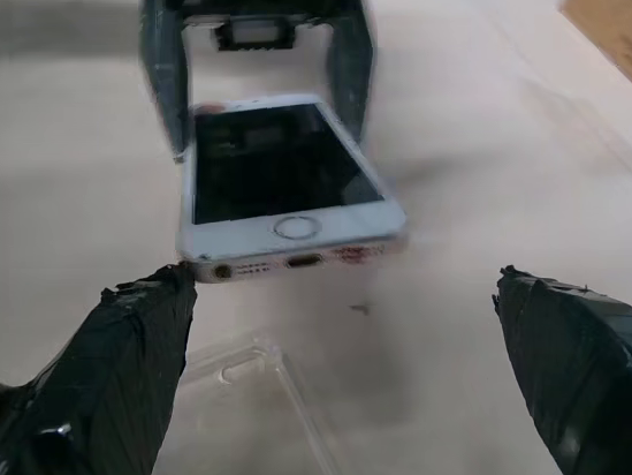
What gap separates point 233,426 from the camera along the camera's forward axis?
0.495ft

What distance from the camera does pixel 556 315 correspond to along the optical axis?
0.261 feet

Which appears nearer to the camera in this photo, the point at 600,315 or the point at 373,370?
the point at 600,315

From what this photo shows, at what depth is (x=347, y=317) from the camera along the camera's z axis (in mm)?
182

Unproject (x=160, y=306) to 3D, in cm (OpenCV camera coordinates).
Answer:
(-2.8, 1.2, 8.0)

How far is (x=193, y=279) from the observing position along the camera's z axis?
112 mm

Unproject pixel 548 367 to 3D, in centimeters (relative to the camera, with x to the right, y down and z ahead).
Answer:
(4.1, 2.3, 8.1)

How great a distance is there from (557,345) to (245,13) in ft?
0.524

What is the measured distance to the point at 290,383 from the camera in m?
0.163

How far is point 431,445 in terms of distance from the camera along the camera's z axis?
153 millimetres

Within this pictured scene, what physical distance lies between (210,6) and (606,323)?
6.52 inches

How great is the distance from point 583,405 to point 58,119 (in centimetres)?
25.0

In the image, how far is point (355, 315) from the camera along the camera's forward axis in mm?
183

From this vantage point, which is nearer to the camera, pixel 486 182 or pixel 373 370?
pixel 373 370

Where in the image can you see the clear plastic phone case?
(264, 440)

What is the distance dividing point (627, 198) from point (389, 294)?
0.517 ft

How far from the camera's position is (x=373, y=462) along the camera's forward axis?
149 mm

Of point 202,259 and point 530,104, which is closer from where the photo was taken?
point 202,259
